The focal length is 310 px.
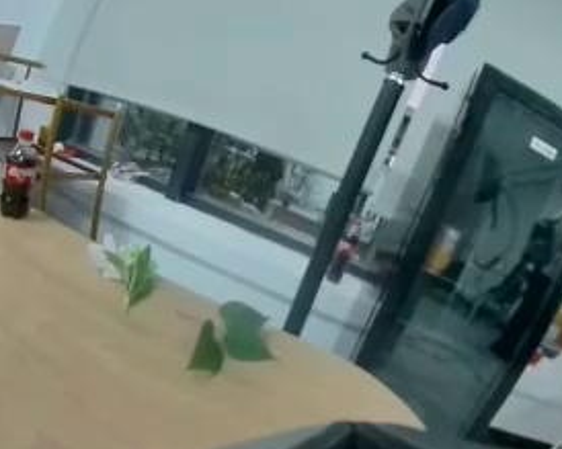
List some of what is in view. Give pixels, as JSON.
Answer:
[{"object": "bottle", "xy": [17, 179]}]

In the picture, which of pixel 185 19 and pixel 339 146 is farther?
pixel 185 19

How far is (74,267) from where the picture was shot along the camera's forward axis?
0.44 m

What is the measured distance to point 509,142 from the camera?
50.5 cm

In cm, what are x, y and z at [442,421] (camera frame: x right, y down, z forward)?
(37.3, 46.7, 57.7)

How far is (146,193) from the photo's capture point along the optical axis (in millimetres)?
1367

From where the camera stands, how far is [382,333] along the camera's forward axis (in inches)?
22.75

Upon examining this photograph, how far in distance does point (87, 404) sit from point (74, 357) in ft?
0.21

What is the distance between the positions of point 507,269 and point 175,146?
1527mm

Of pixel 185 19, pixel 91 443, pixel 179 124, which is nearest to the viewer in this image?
pixel 91 443

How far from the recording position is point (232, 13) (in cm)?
124.0

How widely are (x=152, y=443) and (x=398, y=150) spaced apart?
3.781 ft

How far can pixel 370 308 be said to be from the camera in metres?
0.97

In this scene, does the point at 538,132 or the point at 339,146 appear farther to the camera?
the point at 339,146

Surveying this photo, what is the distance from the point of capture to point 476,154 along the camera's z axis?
52.3 centimetres

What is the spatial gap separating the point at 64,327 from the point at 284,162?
1194 mm

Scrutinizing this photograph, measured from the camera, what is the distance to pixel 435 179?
1.793 ft

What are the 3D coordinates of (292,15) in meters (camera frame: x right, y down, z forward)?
(0.021, -0.856, 1.174)
